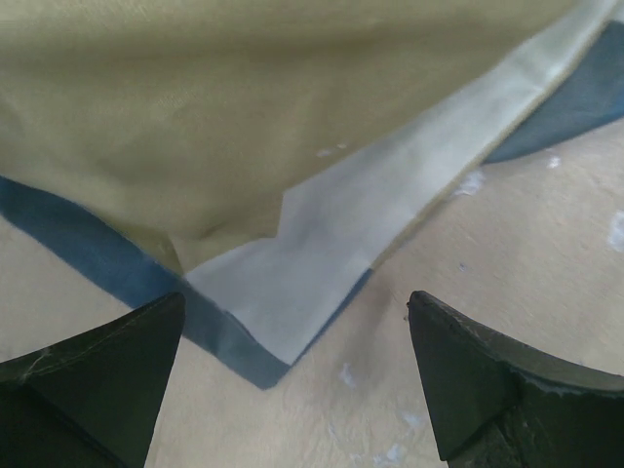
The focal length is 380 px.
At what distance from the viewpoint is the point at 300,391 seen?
18.7cm

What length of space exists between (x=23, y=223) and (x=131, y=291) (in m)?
0.06

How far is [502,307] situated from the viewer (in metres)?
0.17

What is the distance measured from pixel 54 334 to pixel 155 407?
117 millimetres

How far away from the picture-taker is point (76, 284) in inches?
7.46

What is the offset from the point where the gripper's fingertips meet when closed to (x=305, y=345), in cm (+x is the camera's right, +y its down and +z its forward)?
(0.3, 2.7, 3.3)

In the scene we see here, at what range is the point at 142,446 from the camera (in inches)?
4.39

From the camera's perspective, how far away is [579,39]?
14.0 centimetres

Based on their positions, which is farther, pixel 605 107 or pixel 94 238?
pixel 94 238

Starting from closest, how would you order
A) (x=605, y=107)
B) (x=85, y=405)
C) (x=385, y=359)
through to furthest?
(x=85, y=405) < (x=605, y=107) < (x=385, y=359)

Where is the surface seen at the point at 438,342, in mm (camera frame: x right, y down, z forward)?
(37, 32, 115)

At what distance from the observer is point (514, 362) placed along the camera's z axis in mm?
79

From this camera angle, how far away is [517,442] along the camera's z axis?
7.2 centimetres

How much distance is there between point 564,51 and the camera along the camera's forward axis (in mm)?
141

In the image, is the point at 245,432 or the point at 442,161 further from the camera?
the point at 245,432

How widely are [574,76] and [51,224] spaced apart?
0.781 feet

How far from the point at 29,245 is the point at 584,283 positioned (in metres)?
0.26

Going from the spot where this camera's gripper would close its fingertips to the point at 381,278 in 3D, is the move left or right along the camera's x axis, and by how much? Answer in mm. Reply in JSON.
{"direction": "right", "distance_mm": 37}

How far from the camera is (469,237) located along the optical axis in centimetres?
16.2

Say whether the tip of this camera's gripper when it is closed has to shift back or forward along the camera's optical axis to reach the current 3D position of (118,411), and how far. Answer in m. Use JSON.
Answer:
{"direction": "back", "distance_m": 0.052}

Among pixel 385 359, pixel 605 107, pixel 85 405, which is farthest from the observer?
pixel 385 359

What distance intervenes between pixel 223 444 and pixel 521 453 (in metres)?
0.17

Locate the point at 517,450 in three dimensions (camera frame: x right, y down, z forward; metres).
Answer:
(0.038, 0.041, 0.072)

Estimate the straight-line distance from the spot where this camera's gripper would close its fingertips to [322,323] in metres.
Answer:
0.04

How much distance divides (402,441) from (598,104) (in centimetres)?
17.2

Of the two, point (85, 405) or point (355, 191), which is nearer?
point (85, 405)

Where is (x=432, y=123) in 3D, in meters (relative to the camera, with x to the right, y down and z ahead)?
(0.047, -0.046, 0.154)
